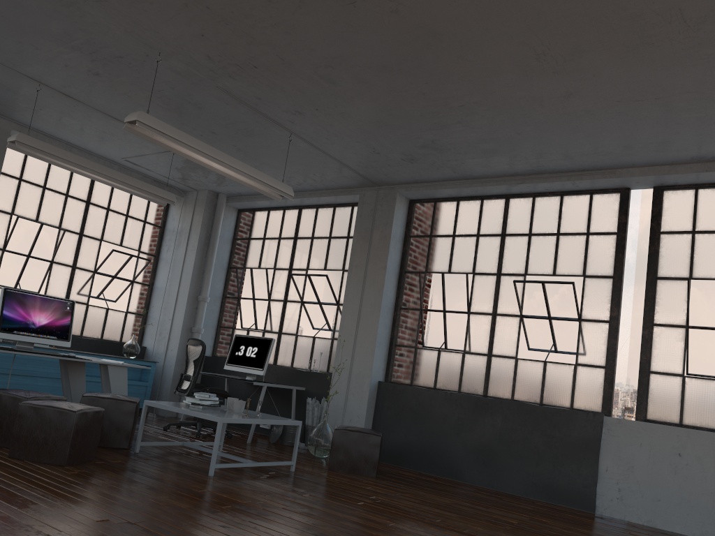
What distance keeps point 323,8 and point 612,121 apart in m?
2.56

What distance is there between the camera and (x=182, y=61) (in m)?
5.13

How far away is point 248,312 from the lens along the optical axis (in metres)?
9.05

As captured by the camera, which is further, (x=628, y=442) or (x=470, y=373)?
(x=470, y=373)

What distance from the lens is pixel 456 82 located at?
4815 millimetres

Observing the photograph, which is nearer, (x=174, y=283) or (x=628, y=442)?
(x=628, y=442)

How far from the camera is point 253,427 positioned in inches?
278

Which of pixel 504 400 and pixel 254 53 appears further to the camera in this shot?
pixel 504 400

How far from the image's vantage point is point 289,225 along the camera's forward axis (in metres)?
8.84

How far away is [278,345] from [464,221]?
308 centimetres

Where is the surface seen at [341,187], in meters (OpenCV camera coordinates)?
(-0.21, -1.25, 7.93)

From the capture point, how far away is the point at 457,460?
21.4 ft

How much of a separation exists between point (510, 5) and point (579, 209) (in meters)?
3.19

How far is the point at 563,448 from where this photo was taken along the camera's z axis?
594 cm

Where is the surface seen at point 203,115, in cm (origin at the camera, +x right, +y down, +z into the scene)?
(-155, -171, 622)

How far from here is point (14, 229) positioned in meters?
7.53

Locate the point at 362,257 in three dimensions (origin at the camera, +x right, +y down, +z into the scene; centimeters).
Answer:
(6, -34, 757)

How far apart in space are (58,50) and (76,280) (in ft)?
12.4

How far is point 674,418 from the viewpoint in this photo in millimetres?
5605

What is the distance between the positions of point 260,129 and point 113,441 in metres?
3.32

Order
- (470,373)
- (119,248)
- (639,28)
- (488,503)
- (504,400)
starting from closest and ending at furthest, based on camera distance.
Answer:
(639,28), (488,503), (504,400), (470,373), (119,248)

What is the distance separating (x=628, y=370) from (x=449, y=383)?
2647 cm

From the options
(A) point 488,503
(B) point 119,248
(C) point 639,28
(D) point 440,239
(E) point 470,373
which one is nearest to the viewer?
(C) point 639,28
